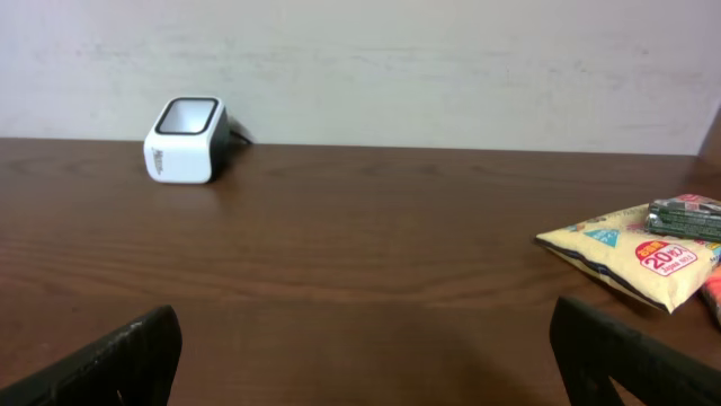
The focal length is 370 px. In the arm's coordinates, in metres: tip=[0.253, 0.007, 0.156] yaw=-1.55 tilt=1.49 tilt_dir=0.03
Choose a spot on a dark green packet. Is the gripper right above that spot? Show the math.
Dark green packet: at (685, 214)
Where the gripper would land: below the picture
Error right in the picture: about 0.288 m
Error up in the picture: about 0.211 m
Picture right, in the arm's axes = (cos(yaw), sin(yaw)) = (cos(-1.55), sin(-1.55)) = (0.021, -1.000)
Picture up, in the arm's axes = (-sin(yaw), cos(yaw)) = (1.000, 0.021)
Move = error right * picture right + error up * picture up = 0.288 * (0.021, -1.000) + 0.211 * (1.000, 0.021) = (0.217, -0.284) m
New position = tip + move = (0.253, 0.007) + (0.217, -0.284) = (0.470, -0.277) m
Length of the move = sqrt(0.217^2 + (-0.284)^2) = 0.357 m
Lined up (within 0.02 m)? 0.357 >= 0.02, so no
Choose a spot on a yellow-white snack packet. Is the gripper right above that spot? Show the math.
Yellow-white snack packet: at (631, 245)
Where the gripper would land: below the picture
Error right in the picture: about 0.241 m
Error up in the picture: about 0.199 m
Picture right, in the arm's axes = (cos(yaw), sin(yaw)) = (cos(-1.55), sin(-1.55)) = (0.021, -1.000)
Picture up, in the arm's axes = (-sin(yaw), cos(yaw)) = (1.000, 0.021)
Move = error right * picture right + error up * picture up = 0.241 * (0.021, -1.000) + 0.199 * (1.000, 0.021) = (0.204, -0.237) m
New position = tip + move = (0.253, 0.007) + (0.204, -0.237) = (0.457, -0.230) m
Length of the move = sqrt(0.204^2 + (-0.237)^2) = 0.313 m
Lined up (within 0.02 m)? 0.313 >= 0.02, so no
